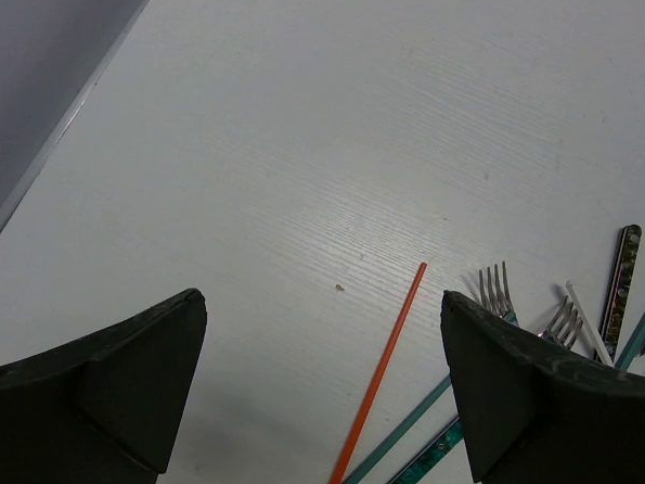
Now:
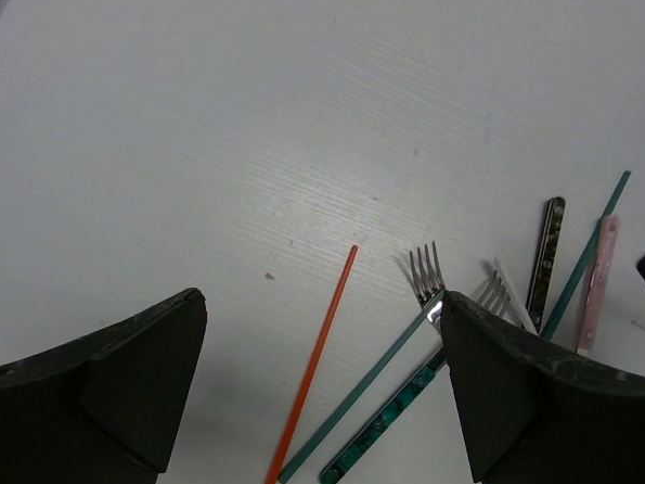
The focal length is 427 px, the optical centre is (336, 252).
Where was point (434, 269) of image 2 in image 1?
[502, 291]
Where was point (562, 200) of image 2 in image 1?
[638, 227]
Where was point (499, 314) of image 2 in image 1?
[569, 339]
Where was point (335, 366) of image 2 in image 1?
[400, 381]
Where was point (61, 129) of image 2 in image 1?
[159, 143]
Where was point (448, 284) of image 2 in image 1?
[516, 307]
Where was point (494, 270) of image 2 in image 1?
[565, 295]
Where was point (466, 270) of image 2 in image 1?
[536, 294]
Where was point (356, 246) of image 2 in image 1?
[424, 264]
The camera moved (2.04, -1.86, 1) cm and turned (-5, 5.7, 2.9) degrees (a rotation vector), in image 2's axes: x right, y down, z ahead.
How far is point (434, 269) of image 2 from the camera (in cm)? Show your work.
Match in image 1: (502, 291)
Lens distortion: small
Corrected for the turn = (502, 291) rotated by (5, -5.7, -2.9) degrees = (455, 246)
Parallax in y = 246 − 269 = -23 px
Pixels from centre = 246 − 252 = -6 px
Depth = (focal length × move down − pixels from centre × move ahead) ÷ parallax = (427 × (-1.86) − (-6) × 1) ÷ (-23) = (-794.22 − (-6)) ÷ (-23) = -788.22 ÷ (-23) = 34.3 cm
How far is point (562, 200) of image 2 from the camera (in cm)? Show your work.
Match in image 1: (638, 227)
Lens distortion: small
Corrected for the turn = (638, 227) rotated by (5, -5.7, -2.9) degrees = (578, 179)
Parallax in y = 179 − 200 = -21 px
Pixels from centre = 179 − 252 = -73 px
Depth = (focal length × move down − pixels from centre × move ahead) ÷ parallax = (427 × (-1.86) − (-73) × 1) ÷ (-21) = (-794.22 − (-73)) ÷ (-21) = -721.22 ÷ (-21) = 34.3 cm
